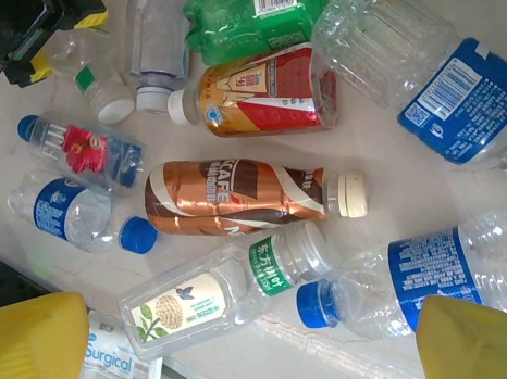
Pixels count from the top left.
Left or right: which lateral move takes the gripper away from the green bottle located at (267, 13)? left
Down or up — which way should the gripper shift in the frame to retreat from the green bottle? down
